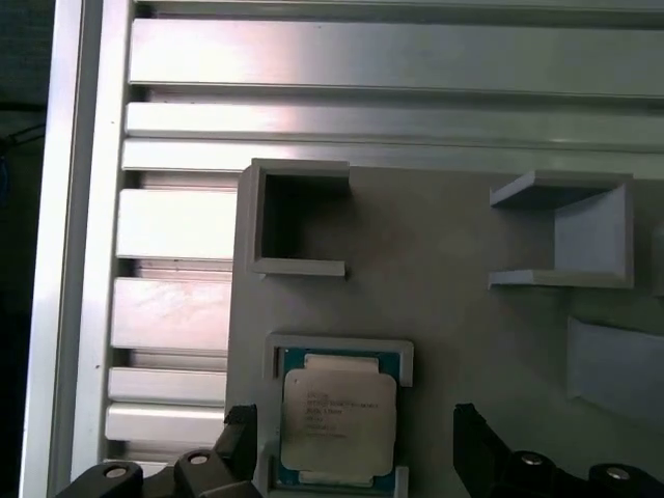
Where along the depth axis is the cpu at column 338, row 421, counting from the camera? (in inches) 6.1 inches.
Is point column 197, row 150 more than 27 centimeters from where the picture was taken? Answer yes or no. No.
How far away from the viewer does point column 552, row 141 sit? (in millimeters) 182 millimeters.
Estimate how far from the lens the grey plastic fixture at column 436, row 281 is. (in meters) 0.172 meters.
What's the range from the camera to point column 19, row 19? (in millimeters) 1127 millimeters.
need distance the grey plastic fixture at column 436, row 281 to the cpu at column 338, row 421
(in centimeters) 6.8 centimeters.
